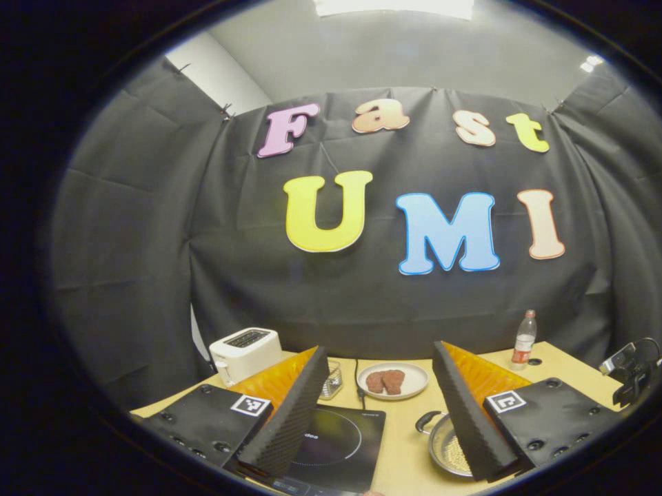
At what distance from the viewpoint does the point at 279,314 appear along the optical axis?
856 millimetres

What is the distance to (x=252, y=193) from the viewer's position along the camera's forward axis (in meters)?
0.959

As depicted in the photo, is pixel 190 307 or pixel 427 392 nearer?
pixel 427 392

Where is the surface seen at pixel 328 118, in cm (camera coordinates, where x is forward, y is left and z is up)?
(93.0, 4.7, 73.4)

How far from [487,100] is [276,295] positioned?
155.1 cm

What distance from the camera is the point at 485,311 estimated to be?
2.118 ft

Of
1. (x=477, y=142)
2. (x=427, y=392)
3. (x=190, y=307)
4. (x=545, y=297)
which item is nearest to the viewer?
(x=427, y=392)

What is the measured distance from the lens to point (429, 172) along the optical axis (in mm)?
770

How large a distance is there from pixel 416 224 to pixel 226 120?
1.429m

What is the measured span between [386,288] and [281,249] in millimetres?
450

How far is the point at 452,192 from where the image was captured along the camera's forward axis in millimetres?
741

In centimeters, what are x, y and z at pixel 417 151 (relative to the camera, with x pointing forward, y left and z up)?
(78.9, -34.2, 46.7)

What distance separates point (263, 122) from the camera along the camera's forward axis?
3.409ft

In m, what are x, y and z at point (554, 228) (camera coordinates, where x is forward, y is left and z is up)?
(0.569, -0.937, 0.105)

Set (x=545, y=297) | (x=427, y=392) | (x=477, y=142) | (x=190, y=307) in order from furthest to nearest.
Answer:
(x=190, y=307)
(x=477, y=142)
(x=545, y=297)
(x=427, y=392)

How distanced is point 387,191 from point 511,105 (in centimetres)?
101.8

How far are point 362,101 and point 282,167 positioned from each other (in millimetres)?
568

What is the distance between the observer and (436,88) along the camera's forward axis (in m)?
0.793

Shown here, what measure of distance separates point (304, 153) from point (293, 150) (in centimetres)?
7.1

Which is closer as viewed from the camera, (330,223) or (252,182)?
(330,223)

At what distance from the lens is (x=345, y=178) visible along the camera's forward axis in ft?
2.816

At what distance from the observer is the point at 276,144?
0.984 meters

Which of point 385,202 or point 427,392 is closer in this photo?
point 427,392
